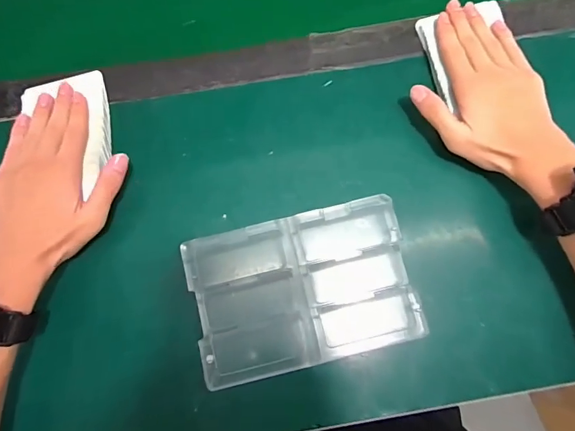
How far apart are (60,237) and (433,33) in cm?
40.4

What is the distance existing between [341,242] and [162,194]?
181mm

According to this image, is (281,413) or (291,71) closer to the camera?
(281,413)

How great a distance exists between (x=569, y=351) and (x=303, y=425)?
0.835 ft

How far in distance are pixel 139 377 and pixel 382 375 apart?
22.5cm

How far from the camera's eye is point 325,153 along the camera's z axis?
0.40 metres

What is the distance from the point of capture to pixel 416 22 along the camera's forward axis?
42.4 centimetres

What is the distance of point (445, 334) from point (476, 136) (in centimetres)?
18.5

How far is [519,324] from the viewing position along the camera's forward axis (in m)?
0.37

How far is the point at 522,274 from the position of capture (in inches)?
14.91

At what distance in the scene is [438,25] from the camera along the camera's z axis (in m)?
0.40

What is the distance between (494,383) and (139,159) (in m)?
0.40

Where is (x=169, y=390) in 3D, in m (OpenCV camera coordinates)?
(-0.106, 0.159, 0.360)

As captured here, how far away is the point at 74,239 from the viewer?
348 millimetres

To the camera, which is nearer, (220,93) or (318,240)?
(318,240)

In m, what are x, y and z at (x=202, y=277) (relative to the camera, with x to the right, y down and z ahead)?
(-0.079, 0.058, 0.367)

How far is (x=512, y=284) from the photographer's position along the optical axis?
37.7cm

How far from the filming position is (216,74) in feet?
1.40

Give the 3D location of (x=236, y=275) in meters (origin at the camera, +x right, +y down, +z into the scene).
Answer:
(-0.047, 0.056, 0.369)

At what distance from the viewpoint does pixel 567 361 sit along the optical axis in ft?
1.21

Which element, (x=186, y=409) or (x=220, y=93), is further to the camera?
(x=220, y=93)
